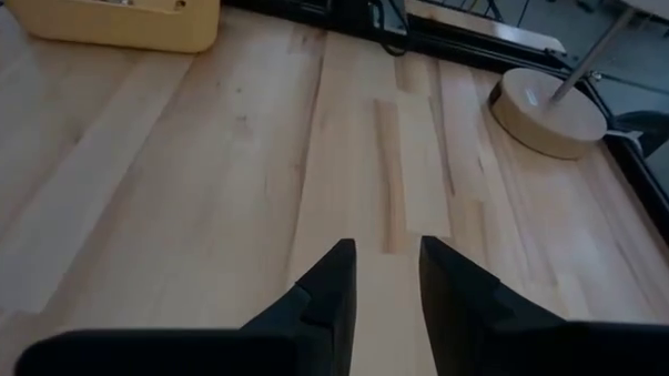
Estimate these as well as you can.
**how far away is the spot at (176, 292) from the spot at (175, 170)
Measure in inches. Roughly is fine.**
Best guess: 4 in.

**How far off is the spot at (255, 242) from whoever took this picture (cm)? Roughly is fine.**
Estimated at 27 cm.

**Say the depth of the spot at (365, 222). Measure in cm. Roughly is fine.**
I'd say 30 cm.

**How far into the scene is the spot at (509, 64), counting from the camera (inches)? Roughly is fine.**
Its depth is about 21 in.

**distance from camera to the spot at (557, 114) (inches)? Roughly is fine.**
I'd estimate 17 in.

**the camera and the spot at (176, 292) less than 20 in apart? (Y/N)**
Y

